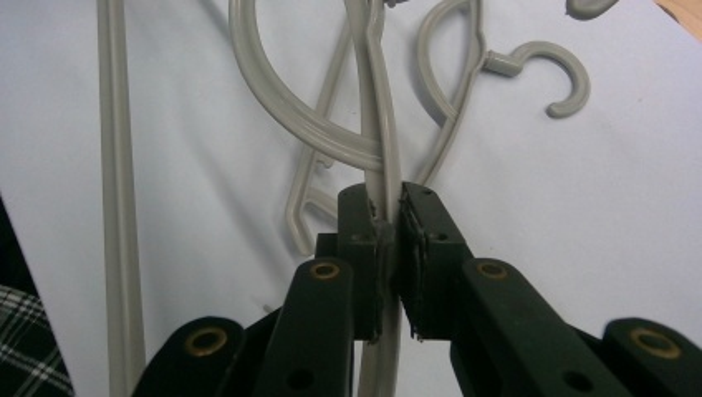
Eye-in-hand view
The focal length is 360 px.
As far as I can tell, the spot at column 302, row 30 is 0.269 m from the camera.
As far as I can tell, the spot at column 278, row 151 is 0.236 m from the camera.
As far as I can tell, the spot at column 520, row 27 is 0.283 m from the camera.
As far as I can tell, the spot at column 543, row 70 is 0.271 m from the camera.
As far as I can tell, the spot at column 212, row 17 is 0.268 m from the camera.
As far as I can tell, the spot at column 35, row 33 is 0.252 m from the camera.
